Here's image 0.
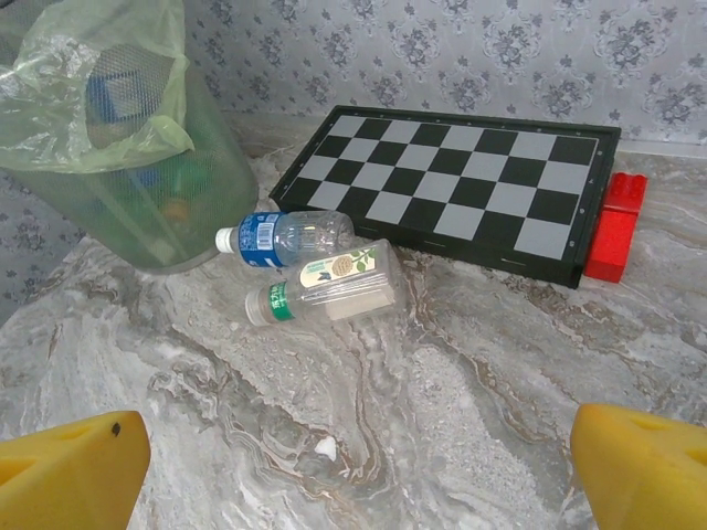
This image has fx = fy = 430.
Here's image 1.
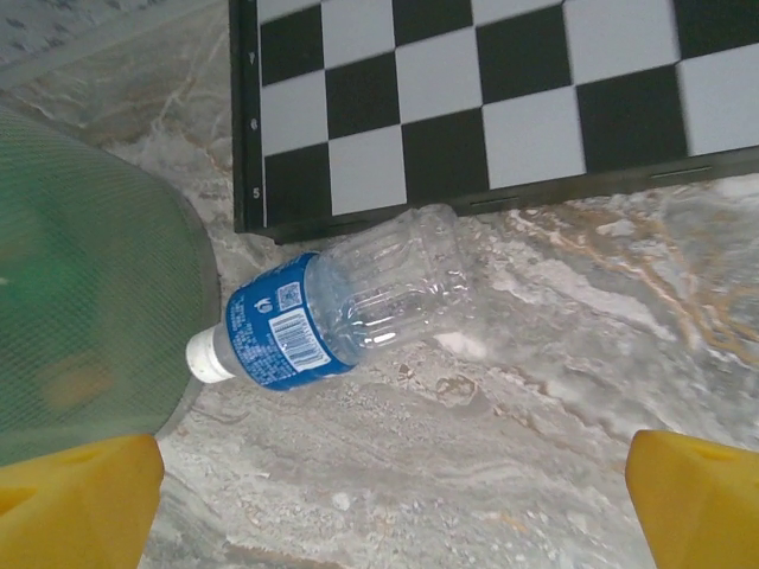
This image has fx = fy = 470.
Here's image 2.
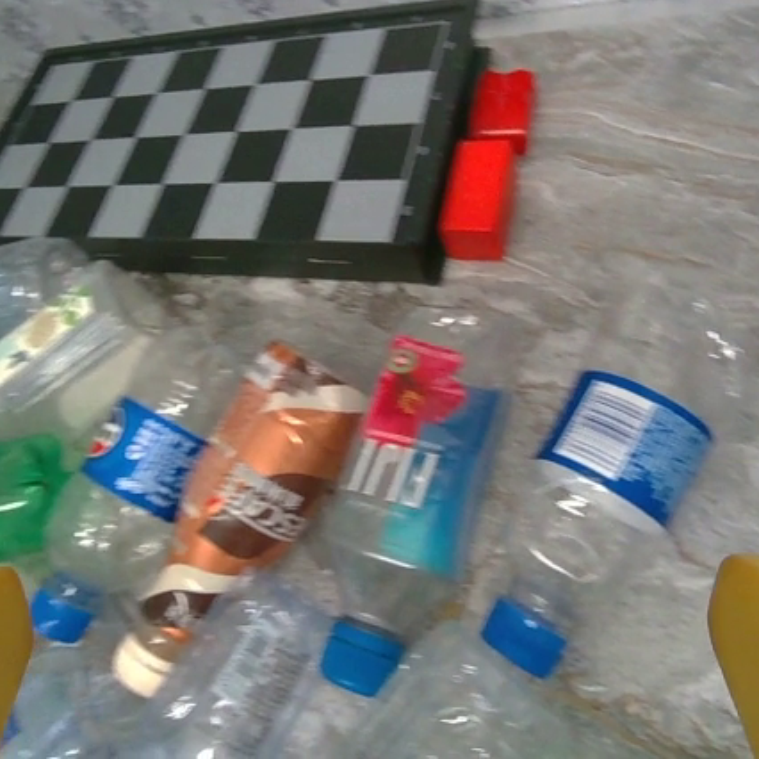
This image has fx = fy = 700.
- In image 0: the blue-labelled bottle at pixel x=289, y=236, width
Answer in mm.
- Around 60mm.
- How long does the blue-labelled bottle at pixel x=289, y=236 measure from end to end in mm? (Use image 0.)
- Around 168mm.
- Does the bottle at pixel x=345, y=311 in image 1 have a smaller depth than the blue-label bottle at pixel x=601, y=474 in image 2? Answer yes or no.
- Yes.
